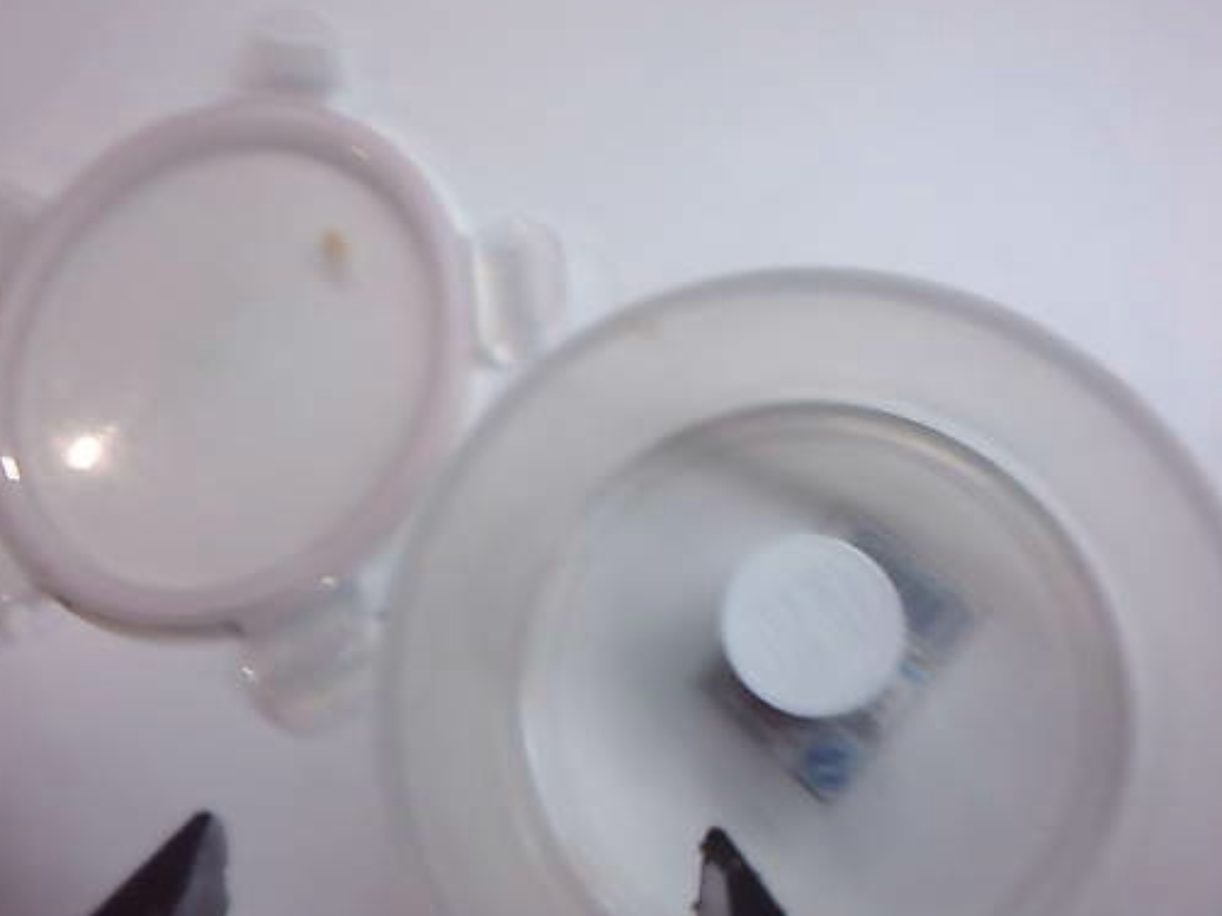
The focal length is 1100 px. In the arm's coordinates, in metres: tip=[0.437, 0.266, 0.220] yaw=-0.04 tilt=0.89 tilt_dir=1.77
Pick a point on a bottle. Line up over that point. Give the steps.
Bottle: pixel (819, 645)
Spot straight below the gripper: (748, 779)
Offset right in the picture ~ 0.023 m
Offset up in the picture ~ 0.025 m
Picture right, in the arm's axes = (cos(yaw), sin(yaw)) = (cos(-0.04), sin(-0.04)) = (0.999, -0.040)
Picture up, in the arm's axes = (-sin(yaw), cos(yaw)) = (0.040, 0.999)
Move = offset right * picture right + offset up * picture up = 0.023 * (0.999, -0.040) + 0.025 * (0.040, 0.999) = (0.024, 0.024) m
New position = tip + move = (0.437, 0.266) + (0.024, 0.024) = (0.461, 0.290) m
Length of the move = sqrt(0.024**2 + 0.024**2) = 0.034 m
Lined up before moving (within 0.02 m)? 0.034 >= 0.02, so no
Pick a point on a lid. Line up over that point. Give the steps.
Lid: pixel (219, 387)
Spot straight below the gripper: (748, 779)
Offset right in the picture ~ -0.148 m
Offset up in the picture ~ 0.104 m
Picture right, in the arm's axes = (cos(yaw), sin(yaw)) = (cos(-0.04), sin(-0.04)) = (0.999, -0.040)
Picture up, in the arm's axes = (-sin(yaw), cos(yaw)) = (0.040, 0.999)
Move = offset right * picture right + offset up * picture up = -0.148 * (0.999, -0.040) + 0.104 * (0.040, 0.999) = (-0.144, 0.110) m
New position = tip + move = (0.437, 0.266) + (-0.144, 0.110) = (0.293, 0.376) m
Length of the move = sqrt((-0.144)**2 + 0.110**2) = 0.181 m
Lined up before moving (within 0.02 m)? 0.181 >= 0.02, so no
